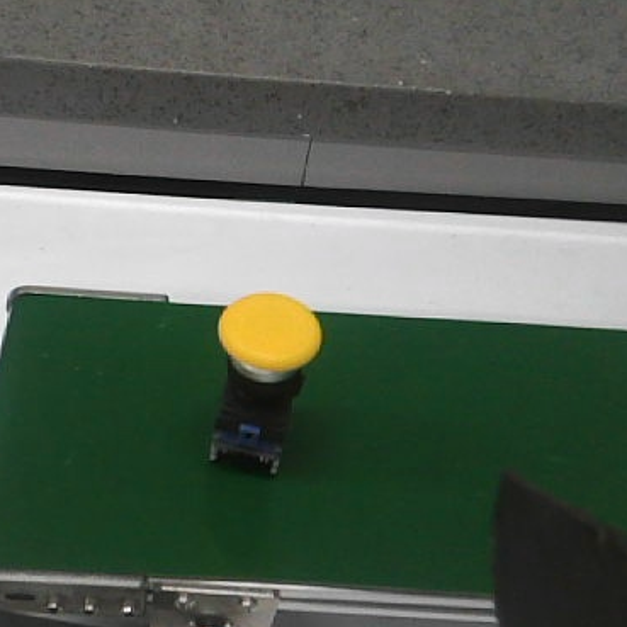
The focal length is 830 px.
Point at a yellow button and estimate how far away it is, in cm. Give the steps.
Pixel: (271, 332)
Edges: (219, 321), (321, 341)
Apparent span = √((321 − 219)² + (341 − 321)²) = 104 px
Actual span ≈ 3.8 cm
Depth = focal length × actual span / apparent span = 830 × 3.8 / 104 = 30.3 cm
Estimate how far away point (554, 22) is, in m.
0.56
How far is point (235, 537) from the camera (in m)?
0.33
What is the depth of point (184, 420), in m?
0.37
